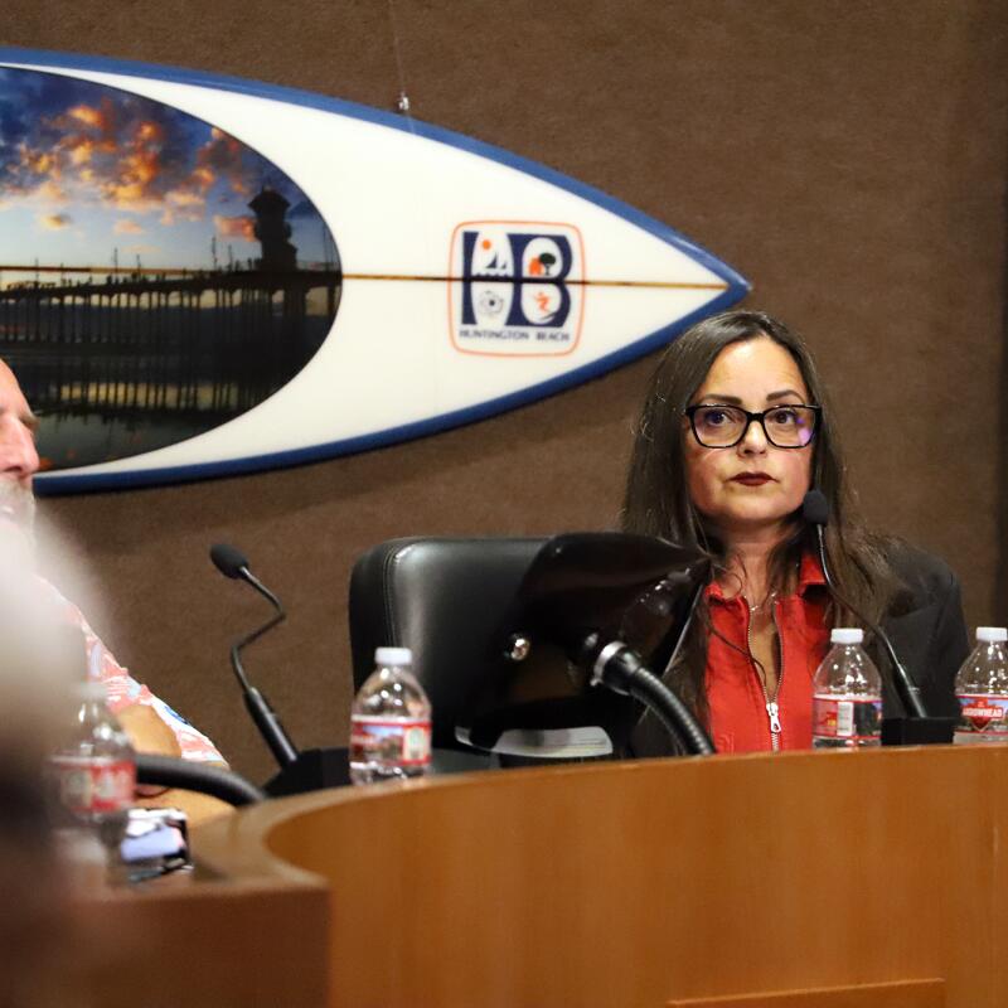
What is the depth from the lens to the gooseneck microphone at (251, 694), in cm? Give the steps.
Edge pixels: (237, 548), (281, 769)
Actual span across the line of sight ≈ 20.4 cm
Span in the image = √((281 − 237)² + (769 − 548)²) = 225 px
Focal length ≈ 5750 px
Depth = focal length × actual span ÷ span in the image = 5750 × 20.4 ÷ 225 = 521.3 cm
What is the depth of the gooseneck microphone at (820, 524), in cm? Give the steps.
Edge pixels: (805, 495), (913, 719)
Actual span across the line of sight ≈ 23.6 cm
Span in the image = √((913 − 805)² + (719 − 495)²) = 249 px
Depth = focal length × actual span ÷ span in the image = 5750 × 23.6 ÷ 249 = 545.0 cm
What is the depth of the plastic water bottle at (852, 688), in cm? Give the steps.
Edge pixels: (847, 627), (847, 748)
Actual span across the line of sight ≈ 11.5 cm
Span in the image = 748 − 627 = 121 px
Depth = focal length × actual span ÷ span in the image = 5750 × 11.5 ÷ 121 = 546.5 cm
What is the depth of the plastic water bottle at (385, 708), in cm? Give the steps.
Edge pixels: (392, 647), (389, 780)
Actual span across the line of sight ≈ 11.5 cm
Span in the image = √((392 − 389)² + (780 − 647)²) = 133 px
Depth = focal length × actual span ÷ span in the image = 5750 × 11.5 ÷ 133 = 497.2 cm
